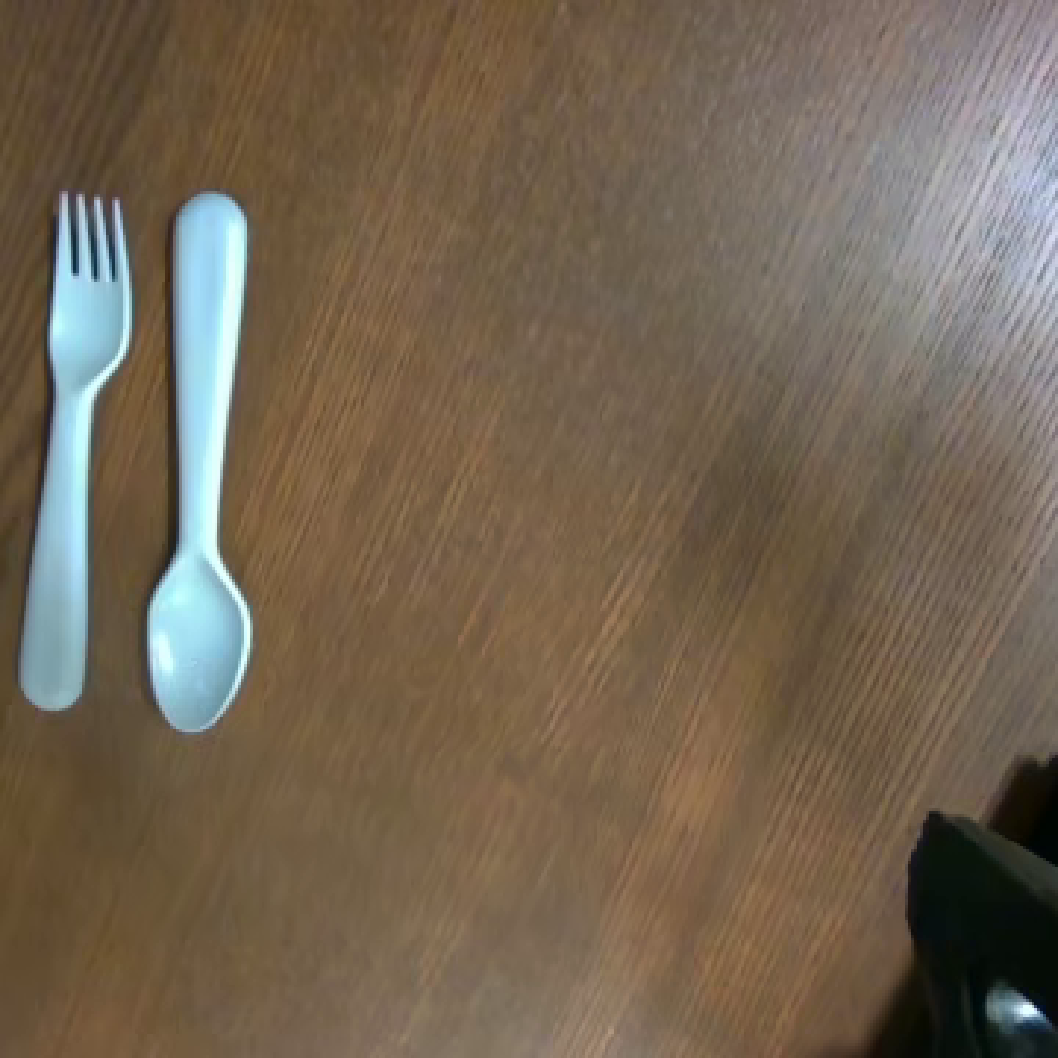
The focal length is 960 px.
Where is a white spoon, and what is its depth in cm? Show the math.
Position in the image: (198, 612)
Edges: (199, 195), (199, 730)
Span in pixels = 730 - 195 = 535 px
True span ≈ 16.2 cm
Distance from the camera = focal length × true span / span in pixels = 960 × 16.2 / 535 = 29.1 cm
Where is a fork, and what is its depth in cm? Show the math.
Position in the image: (89, 336)
Edges: (56, 710), (100, 198)
Span in pixels = √((100 - 56)² + (710 - 198)²) = 514 px
True span ≈ 16.0 cm
Distance from the camera = focal length × true span / span in pixels = 960 × 16.0 / 514 = 29.9 cm
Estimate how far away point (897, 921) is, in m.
0.290
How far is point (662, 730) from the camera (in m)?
0.290
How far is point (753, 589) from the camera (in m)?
0.280
